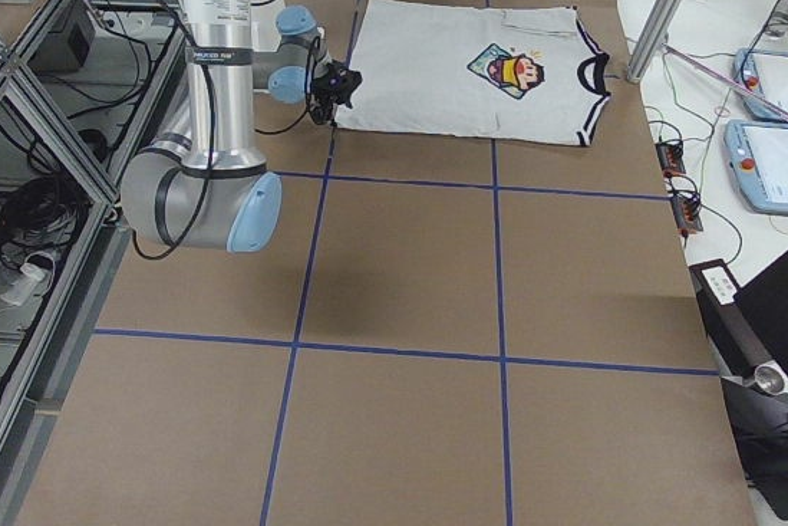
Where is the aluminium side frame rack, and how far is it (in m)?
(43, 130), 1.729 m
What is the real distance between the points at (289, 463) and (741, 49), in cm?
171.0
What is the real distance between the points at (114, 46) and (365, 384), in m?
2.375
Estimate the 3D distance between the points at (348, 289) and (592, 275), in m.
0.512
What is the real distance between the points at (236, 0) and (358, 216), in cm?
60.5
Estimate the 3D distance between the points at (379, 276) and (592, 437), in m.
0.489
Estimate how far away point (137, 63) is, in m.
2.559
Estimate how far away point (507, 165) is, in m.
1.272
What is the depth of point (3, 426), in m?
1.631
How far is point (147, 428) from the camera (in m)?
0.935
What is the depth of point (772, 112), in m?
1.463
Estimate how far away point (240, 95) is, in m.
0.711
